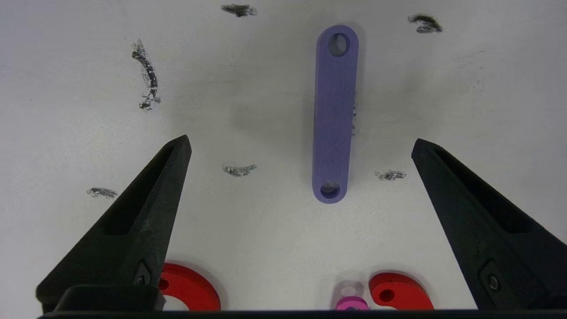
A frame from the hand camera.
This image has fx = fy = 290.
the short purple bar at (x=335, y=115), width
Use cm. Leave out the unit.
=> 2.0
